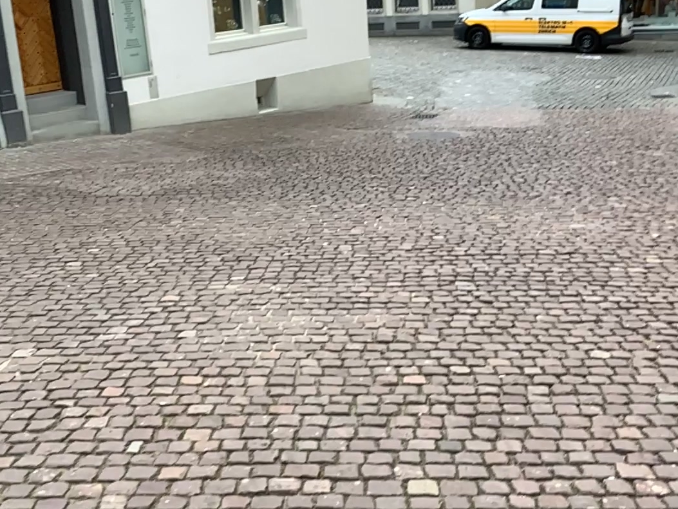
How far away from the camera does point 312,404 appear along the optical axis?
4.03 metres

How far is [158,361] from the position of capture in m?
4.63

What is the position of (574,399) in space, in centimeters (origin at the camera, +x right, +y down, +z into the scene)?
(92, 57, 401)

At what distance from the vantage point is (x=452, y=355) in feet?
15.0

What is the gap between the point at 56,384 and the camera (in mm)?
4329

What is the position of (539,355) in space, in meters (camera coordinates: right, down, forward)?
(0.89, 0.45, 4.53)

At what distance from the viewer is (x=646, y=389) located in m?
4.09

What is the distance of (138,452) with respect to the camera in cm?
360

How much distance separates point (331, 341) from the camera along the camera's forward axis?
485 cm

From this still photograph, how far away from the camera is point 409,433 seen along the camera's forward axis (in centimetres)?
372

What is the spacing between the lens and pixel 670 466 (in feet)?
11.1
